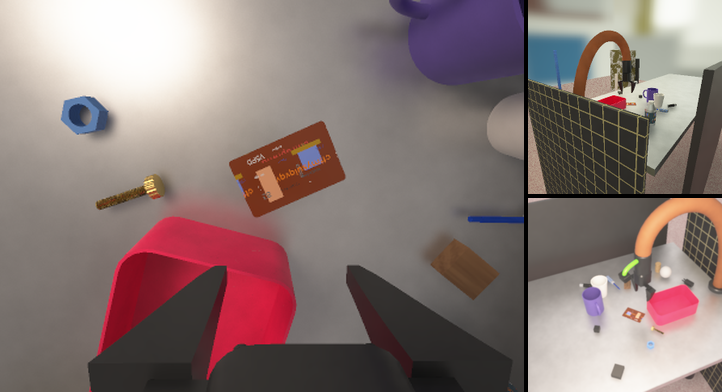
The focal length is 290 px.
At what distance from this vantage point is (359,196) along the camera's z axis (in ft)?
0.820

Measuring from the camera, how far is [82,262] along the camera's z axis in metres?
0.265

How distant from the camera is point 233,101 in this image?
228 millimetres

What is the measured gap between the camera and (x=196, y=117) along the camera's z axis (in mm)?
232

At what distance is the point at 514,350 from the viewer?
29.2cm

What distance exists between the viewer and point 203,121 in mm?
233

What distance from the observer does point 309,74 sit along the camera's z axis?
0.223 m

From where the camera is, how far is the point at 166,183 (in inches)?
9.71
